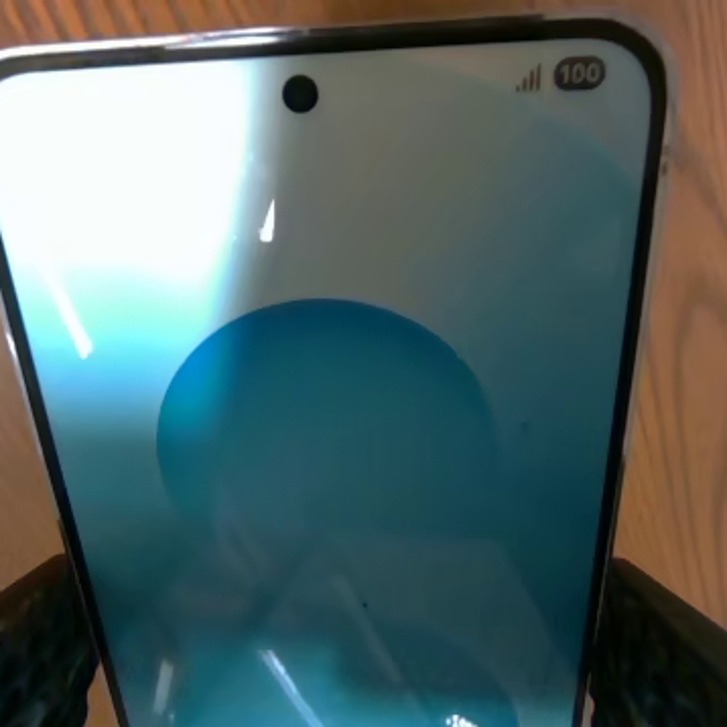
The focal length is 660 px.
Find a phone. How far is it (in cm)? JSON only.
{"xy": [315, 220], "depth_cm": 7.0}
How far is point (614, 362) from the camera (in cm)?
7.5
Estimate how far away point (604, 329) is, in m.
0.074
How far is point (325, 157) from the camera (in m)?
0.068
